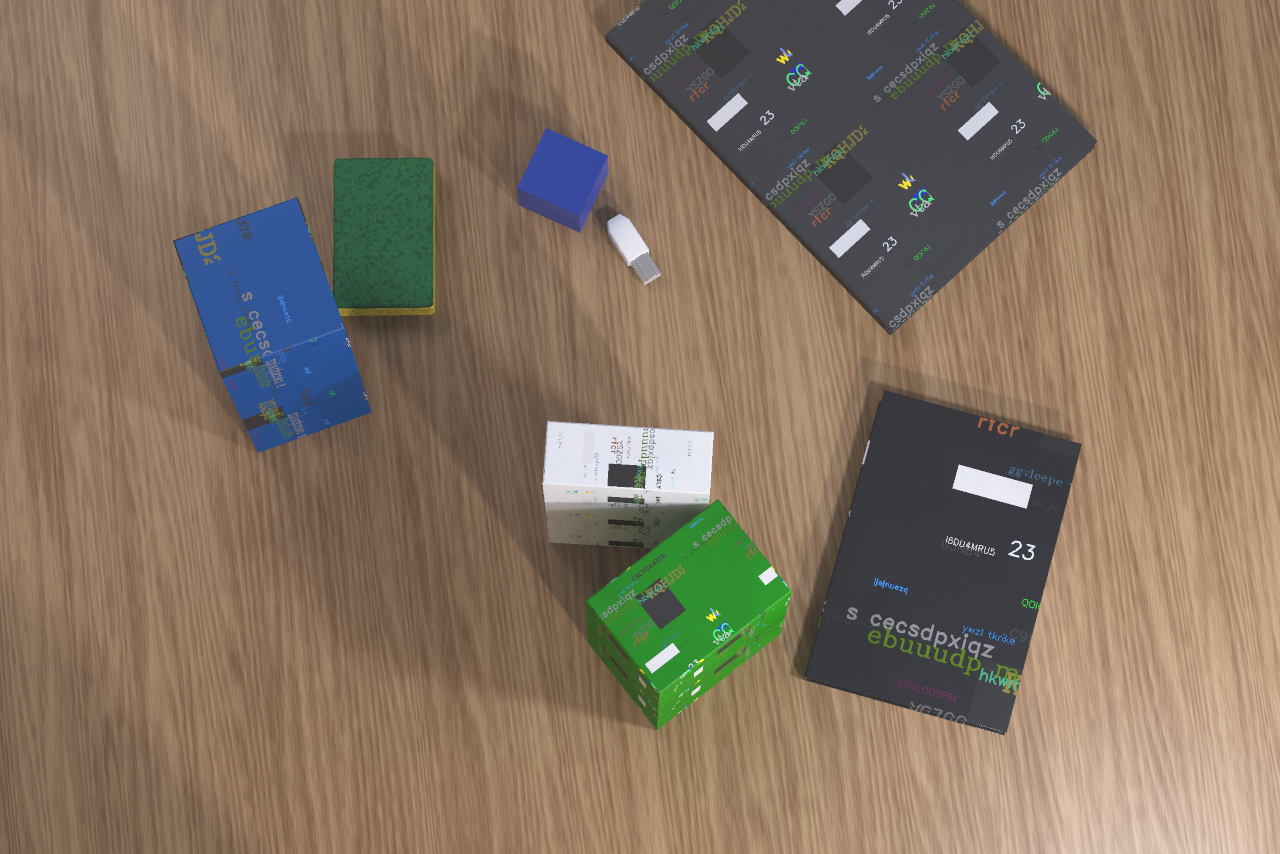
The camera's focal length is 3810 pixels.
- Would you say the spot at <1198, 179> lies more than 3.9 m from where the camera is?
[a] Yes [b] No
- b
- How far from the spot at <1229, 56> is the book located at <862, 128>?
[a] 0.09 m [b] 0.23 m [c] 0.14 m
- b
- Please give distance of the spot at <373, 234> from the spot at <1198, 179>.
[a] 0.18 m [b] 0.29 m [c] 0.11 m [d] 0.49 m
- d
